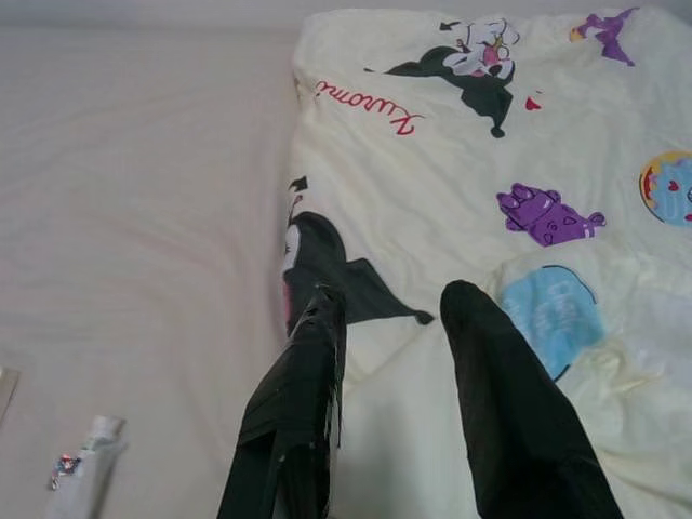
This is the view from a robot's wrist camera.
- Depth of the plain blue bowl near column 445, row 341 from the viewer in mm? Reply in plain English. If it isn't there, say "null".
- null
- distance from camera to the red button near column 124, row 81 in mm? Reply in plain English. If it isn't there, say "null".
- null
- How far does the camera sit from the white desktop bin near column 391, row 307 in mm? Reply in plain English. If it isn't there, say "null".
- null
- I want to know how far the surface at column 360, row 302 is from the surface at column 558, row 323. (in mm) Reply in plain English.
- Approximately 101 millimetres.
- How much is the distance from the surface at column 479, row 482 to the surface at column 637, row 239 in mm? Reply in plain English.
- Around 283 millimetres.
